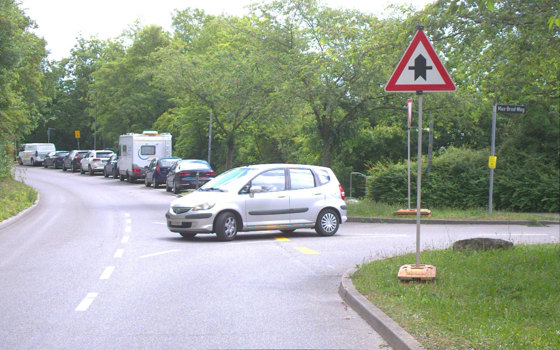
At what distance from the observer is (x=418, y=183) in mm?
30474

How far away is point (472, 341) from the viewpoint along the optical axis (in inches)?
308

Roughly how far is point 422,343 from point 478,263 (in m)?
5.40

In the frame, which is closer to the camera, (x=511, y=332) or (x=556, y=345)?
(x=556, y=345)

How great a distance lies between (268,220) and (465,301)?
1044 centimetres

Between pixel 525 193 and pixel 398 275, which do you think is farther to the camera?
pixel 525 193

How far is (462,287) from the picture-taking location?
1121cm

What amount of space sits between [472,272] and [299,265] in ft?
10.6

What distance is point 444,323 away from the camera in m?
8.70

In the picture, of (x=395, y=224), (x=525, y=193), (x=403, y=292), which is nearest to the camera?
(x=403, y=292)

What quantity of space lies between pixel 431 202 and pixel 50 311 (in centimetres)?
2057

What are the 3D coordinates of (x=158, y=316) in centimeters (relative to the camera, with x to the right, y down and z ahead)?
(-120, 145, 1003)

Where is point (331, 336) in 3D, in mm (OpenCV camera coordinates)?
(474, 1461, 8906)

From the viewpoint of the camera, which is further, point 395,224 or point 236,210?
point 395,224

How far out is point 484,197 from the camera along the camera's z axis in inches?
1136

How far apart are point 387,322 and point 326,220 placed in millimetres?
11607

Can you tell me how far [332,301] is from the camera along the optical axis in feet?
36.0

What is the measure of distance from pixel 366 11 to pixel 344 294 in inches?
676

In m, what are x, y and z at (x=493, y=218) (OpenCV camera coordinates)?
(5.27, 1.15, 24.39)

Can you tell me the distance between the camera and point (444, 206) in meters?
29.6

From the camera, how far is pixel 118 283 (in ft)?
41.9

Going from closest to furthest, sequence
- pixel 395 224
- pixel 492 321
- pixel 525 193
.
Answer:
pixel 492 321, pixel 395 224, pixel 525 193

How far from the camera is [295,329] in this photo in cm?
915
